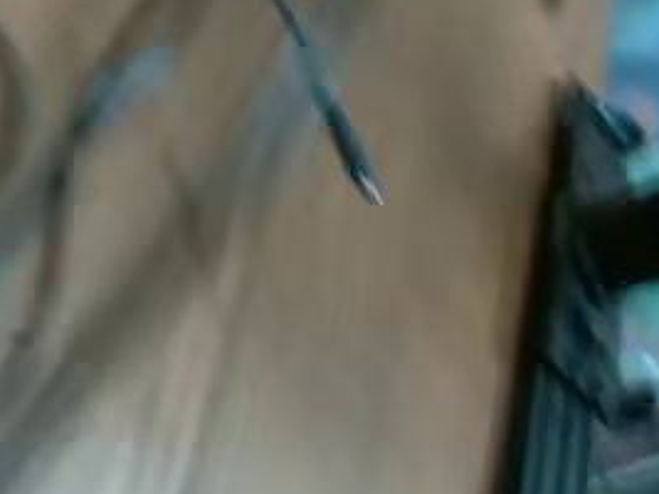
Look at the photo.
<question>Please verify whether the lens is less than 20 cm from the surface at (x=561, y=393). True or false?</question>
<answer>false</answer>
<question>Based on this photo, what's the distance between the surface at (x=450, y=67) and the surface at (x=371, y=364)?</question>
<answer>21.6 cm</answer>
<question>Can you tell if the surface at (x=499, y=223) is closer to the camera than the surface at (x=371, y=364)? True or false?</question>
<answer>false</answer>
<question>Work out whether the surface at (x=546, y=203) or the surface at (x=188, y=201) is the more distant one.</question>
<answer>the surface at (x=546, y=203)</answer>
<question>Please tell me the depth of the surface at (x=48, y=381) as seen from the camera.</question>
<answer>28.4 cm</answer>
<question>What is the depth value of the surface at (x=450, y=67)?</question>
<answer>51.4 cm</answer>
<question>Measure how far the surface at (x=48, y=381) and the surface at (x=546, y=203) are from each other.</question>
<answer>37.2 cm</answer>
